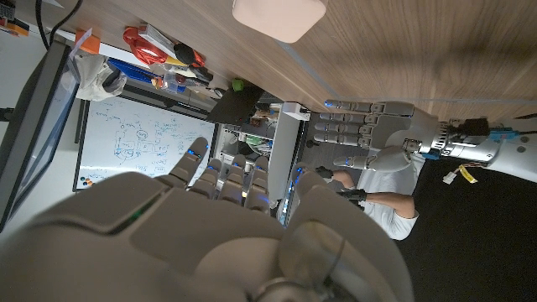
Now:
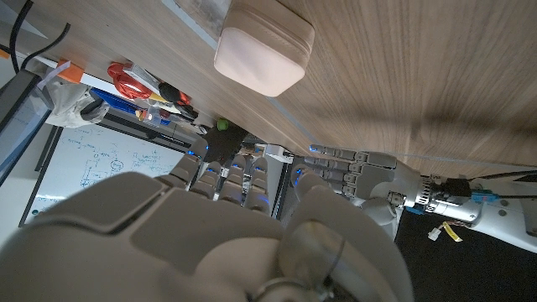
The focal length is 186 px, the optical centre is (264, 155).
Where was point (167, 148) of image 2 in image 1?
[184, 115]
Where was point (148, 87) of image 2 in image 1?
[163, 50]
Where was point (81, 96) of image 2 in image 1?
[101, 67]
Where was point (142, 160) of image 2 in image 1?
[163, 129]
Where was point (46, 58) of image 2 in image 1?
[65, 30]
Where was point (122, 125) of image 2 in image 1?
[141, 95]
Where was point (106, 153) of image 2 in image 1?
[131, 124]
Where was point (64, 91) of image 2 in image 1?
[85, 64]
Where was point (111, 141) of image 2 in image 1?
[133, 112]
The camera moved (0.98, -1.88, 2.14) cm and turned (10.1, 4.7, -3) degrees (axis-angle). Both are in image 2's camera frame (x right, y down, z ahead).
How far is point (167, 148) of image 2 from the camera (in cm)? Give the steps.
Same point in image 1: (184, 115)
Lens distortion: small
Without the rotation = (184, 115) rotated by (-10.1, -4.7, 3) degrees = (169, 143)
Shift in y = 143 - 148 = -5 px, too small to triangulate
Depth ≈ 150.7 cm
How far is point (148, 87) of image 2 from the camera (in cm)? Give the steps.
Same point in image 1: (163, 50)
Lens distortion: small, but non-square pixels can throw off triangulation
Depth ≈ 52.3 cm
